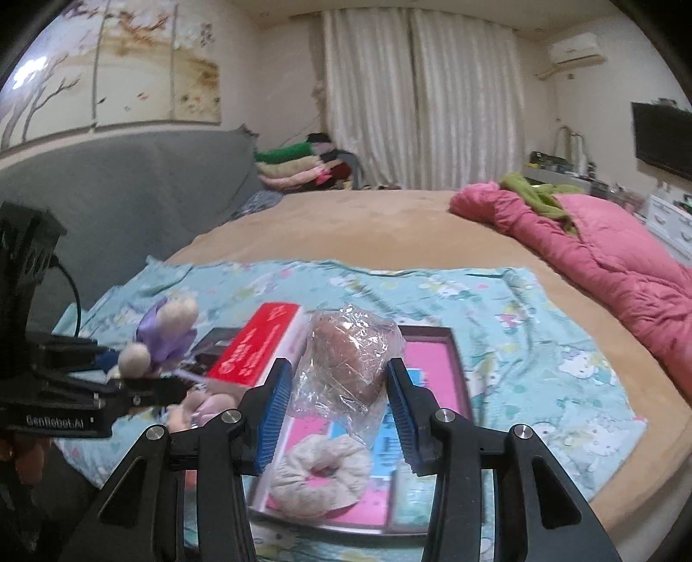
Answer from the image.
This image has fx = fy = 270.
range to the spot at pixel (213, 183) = 127.4 centimetres.
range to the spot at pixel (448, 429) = 7.0 centimetres.
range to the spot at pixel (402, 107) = 223.0 centimetres.
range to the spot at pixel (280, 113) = 235.7 centimetres.
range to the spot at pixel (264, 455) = 7.4 centimetres.
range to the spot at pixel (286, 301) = 58.0 centimetres.
